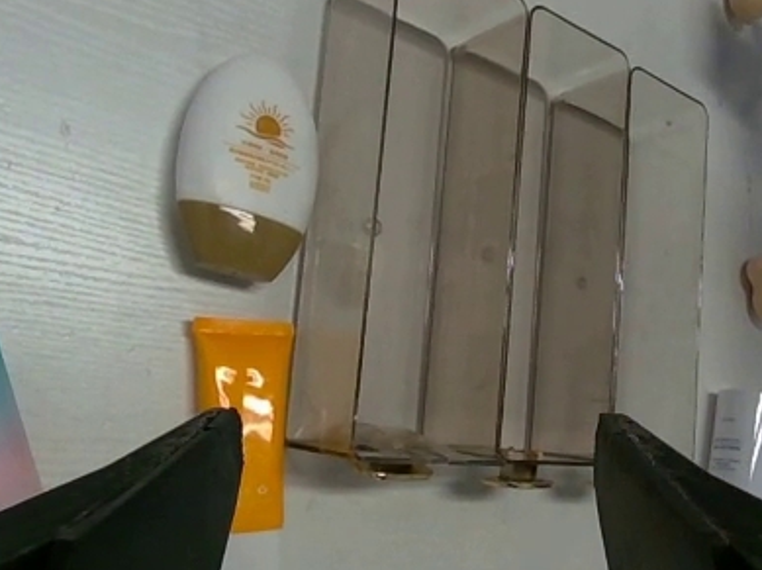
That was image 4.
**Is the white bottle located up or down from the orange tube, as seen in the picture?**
up

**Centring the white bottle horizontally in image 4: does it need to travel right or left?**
right

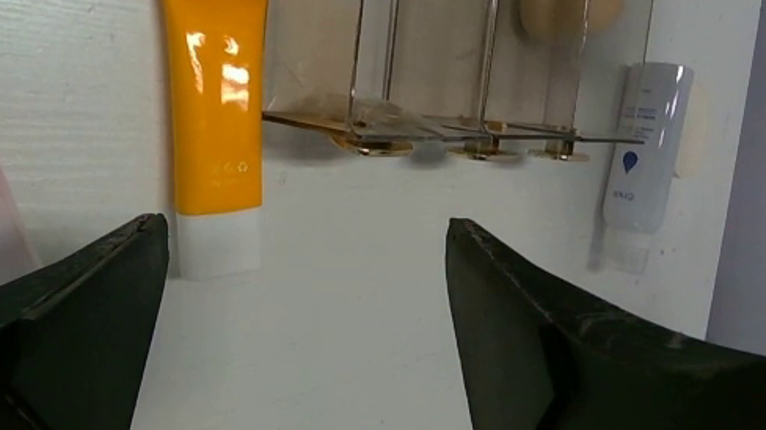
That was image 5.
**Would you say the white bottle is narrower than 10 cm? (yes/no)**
yes

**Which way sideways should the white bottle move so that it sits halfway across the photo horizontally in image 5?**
left

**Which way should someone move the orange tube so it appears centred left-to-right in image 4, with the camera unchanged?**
right

